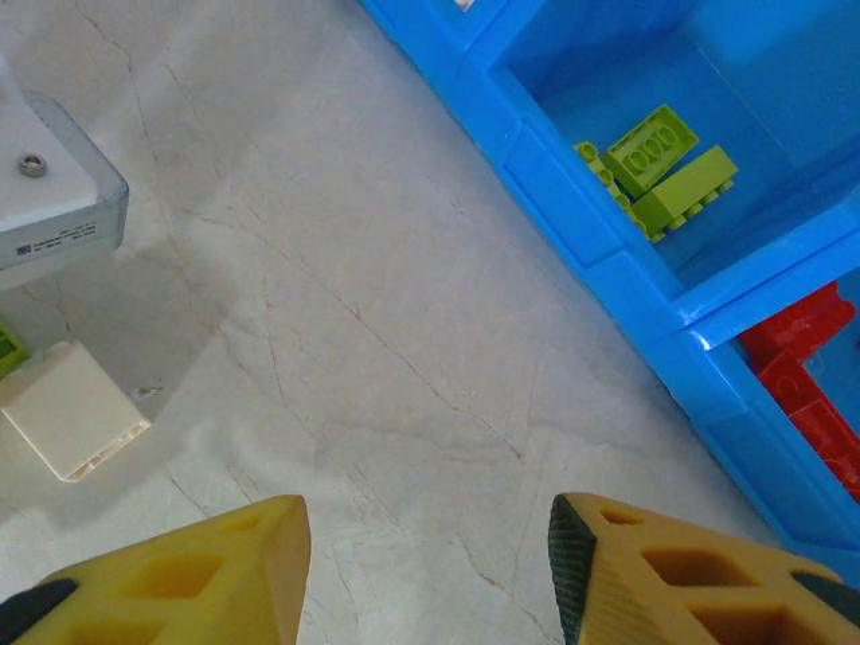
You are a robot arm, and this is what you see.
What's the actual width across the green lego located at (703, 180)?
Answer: 24 mm wide.
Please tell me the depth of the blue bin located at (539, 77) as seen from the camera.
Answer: It's 275 mm away.
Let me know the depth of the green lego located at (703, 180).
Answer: The green lego located at (703, 180) sits about 280 mm away.
